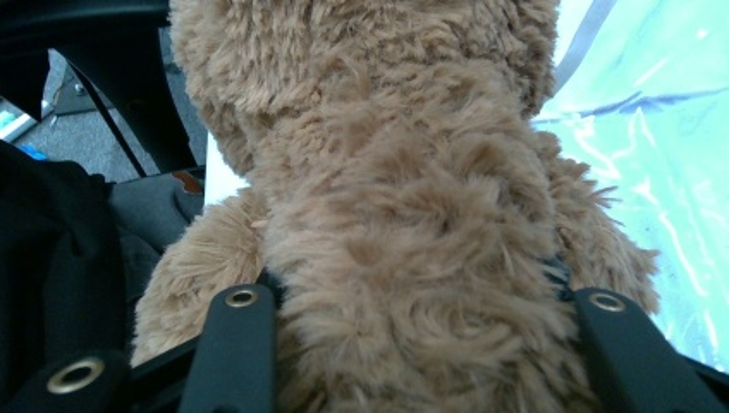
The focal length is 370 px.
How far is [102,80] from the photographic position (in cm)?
40.8

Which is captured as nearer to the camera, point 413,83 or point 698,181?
point 413,83

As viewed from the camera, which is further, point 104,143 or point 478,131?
point 104,143

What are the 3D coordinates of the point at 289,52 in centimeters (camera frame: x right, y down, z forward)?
(-1.7, -3.6, 8.6)

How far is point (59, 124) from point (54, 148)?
0.309ft

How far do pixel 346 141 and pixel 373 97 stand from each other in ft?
0.040

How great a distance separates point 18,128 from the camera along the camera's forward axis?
3.858 feet

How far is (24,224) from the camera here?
0.262m

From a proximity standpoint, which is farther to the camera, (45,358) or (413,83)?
(45,358)

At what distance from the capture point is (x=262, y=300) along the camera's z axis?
7.0cm

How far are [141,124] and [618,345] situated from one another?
546 millimetres

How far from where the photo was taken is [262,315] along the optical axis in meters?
0.066

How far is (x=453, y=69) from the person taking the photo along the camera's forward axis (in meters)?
0.083

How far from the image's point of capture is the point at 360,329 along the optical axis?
66 millimetres

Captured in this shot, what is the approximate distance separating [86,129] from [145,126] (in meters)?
0.971

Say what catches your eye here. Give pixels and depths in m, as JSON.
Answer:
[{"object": "plush", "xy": [387, 214], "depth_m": 0.075}]

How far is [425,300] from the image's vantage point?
68mm

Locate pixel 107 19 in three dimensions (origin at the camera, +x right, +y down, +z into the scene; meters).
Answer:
(-0.225, -0.165, 0.325)
